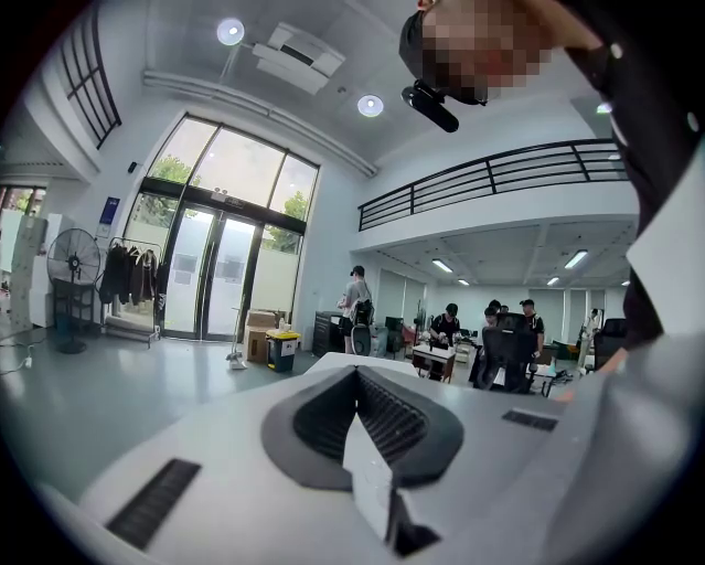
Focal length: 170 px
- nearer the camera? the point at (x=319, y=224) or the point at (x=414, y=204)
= point at (x=414, y=204)
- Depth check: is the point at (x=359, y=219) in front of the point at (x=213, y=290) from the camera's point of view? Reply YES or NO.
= NO
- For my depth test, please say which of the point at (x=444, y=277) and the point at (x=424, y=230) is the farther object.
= point at (x=444, y=277)
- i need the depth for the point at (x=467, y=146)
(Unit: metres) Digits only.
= 2.21
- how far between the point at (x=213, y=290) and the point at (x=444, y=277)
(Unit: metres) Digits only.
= 6.88
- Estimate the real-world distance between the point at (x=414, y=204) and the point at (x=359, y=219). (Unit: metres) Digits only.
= 1.60
